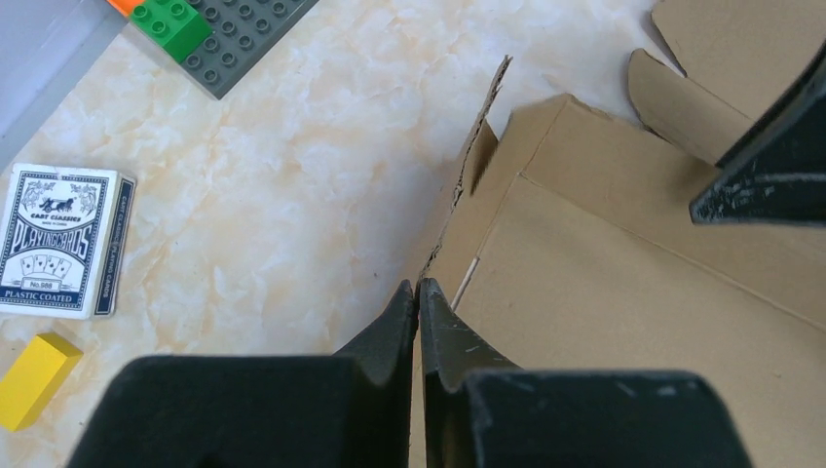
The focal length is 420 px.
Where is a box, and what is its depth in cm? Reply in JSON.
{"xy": [67, 202], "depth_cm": 25.2}
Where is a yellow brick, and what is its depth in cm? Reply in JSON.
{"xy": [41, 368], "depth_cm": 24.4}
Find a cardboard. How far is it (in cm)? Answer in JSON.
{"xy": [744, 43], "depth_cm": 28.4}
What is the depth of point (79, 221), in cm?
25.0
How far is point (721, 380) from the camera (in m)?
0.25
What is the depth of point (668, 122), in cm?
27.7
